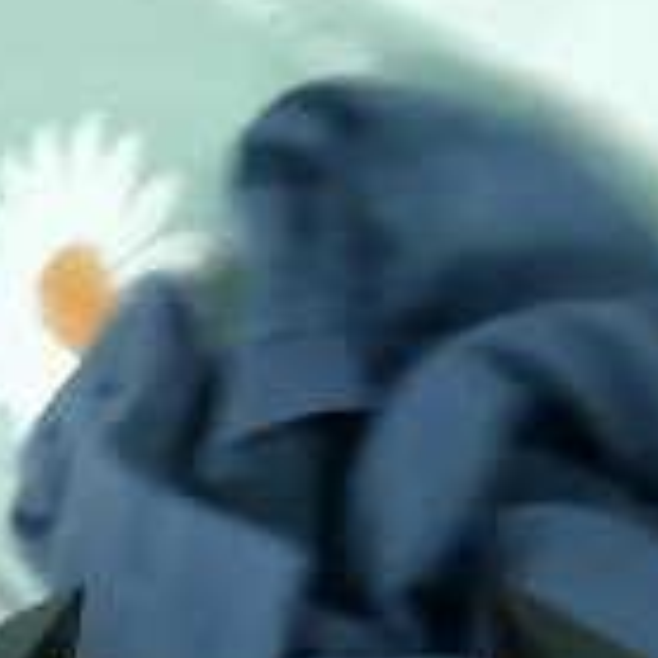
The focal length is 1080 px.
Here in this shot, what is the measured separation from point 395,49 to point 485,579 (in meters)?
0.150

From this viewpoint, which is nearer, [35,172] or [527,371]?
[527,371]

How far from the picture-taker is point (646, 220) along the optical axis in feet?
0.933

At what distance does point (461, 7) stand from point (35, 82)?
0.169 meters

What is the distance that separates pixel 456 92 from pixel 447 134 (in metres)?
0.012

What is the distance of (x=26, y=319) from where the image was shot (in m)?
0.418

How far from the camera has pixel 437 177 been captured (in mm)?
313

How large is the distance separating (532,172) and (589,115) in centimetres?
2.0

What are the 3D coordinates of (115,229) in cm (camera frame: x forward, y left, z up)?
(38.5, 7.6, 3.5)

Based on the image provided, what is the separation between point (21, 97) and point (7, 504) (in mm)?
164

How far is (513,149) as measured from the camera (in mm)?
300

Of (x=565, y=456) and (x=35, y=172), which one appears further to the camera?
(x=35, y=172)

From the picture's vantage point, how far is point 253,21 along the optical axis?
341 millimetres

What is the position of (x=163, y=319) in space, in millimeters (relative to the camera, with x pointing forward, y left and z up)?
(343, 53, 3)

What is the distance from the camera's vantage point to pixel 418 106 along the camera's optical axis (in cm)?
31.3

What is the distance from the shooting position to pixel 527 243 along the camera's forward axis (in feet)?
0.990

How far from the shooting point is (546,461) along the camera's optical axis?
29.2 centimetres

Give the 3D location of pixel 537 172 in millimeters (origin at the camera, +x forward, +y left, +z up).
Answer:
(297, -56, 42)

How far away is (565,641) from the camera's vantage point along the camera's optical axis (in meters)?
0.166

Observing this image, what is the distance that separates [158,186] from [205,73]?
43 millimetres
